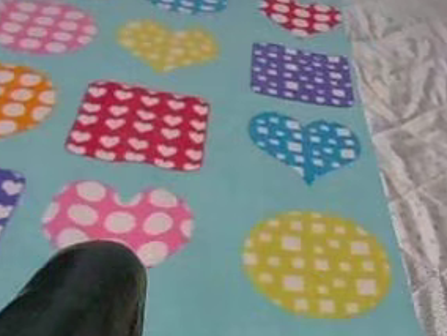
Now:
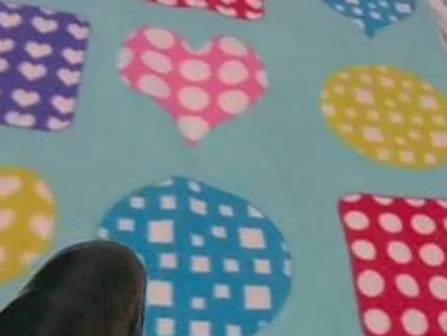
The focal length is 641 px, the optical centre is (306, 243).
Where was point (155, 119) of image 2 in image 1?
hidden
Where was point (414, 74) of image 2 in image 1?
[349, 220]
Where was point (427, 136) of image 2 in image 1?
[352, 284]
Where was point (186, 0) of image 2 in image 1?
[125, 155]
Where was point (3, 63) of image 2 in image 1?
out of view
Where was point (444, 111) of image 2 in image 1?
[376, 256]
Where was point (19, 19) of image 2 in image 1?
out of view
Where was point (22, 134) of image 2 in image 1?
out of view
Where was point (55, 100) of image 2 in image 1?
out of view
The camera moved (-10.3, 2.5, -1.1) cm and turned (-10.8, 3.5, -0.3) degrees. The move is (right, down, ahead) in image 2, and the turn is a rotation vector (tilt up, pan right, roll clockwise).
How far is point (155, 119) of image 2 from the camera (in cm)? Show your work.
Match in image 1: hidden, so can't triangulate
Estimated depth ≈ 50.8 cm
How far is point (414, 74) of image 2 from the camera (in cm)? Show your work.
Match in image 1: (349, 220)
Lens distortion: small
Without the rotation = (349, 220) rotated by (10.8, -3.5, 0.3) degrees = (311, 97)
Disparity in x = 311 - 414 = -103 px
Pixels from centre = 311 - 306 = 5 px
Depth = (focal length × move right - pixels from centre × move ahead) / disparity = (641 × (-10.3) - 5 × (-1.1)) / (-103) = (-6602.3 - (-5.5)) / (-103) = -6596.8 / (-103) = 64.0 cm
